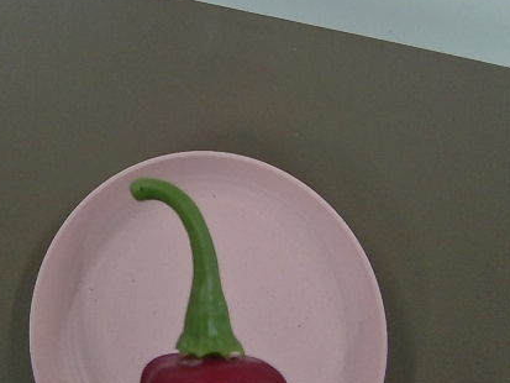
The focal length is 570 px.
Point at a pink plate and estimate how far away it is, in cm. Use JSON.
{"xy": [110, 297], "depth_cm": 35.2}
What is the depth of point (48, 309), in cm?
34.2
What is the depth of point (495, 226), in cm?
33.0
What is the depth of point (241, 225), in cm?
34.6
